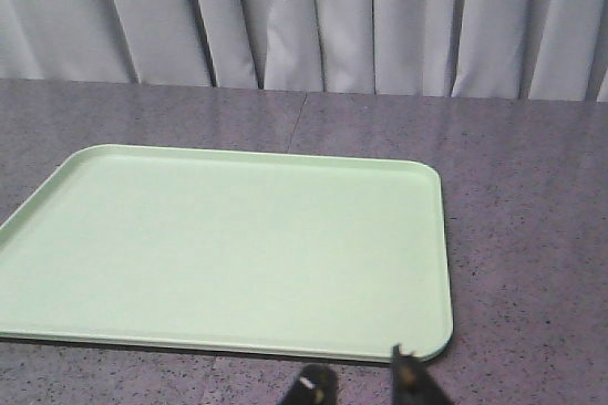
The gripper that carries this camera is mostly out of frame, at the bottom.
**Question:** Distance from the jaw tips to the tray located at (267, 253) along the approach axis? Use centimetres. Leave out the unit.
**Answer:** 32.8

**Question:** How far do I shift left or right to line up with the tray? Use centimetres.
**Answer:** 7.6 left

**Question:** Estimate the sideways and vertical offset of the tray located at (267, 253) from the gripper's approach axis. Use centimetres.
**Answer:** 7.6 left and 9.0 down

